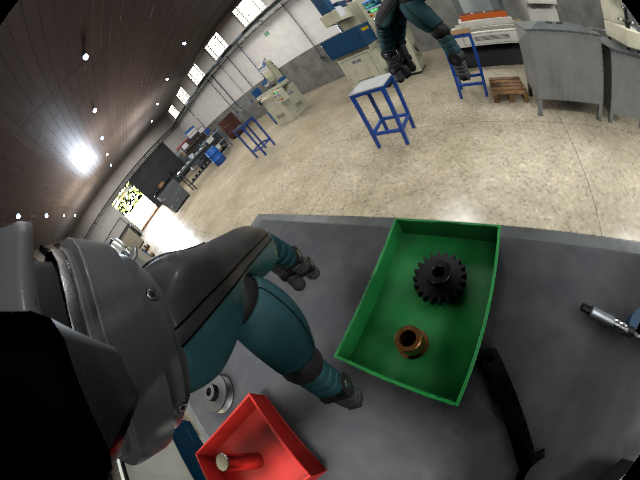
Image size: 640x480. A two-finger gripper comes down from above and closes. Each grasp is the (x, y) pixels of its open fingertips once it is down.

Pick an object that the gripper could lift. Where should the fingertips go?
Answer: [[236, 447], [242, 476]]

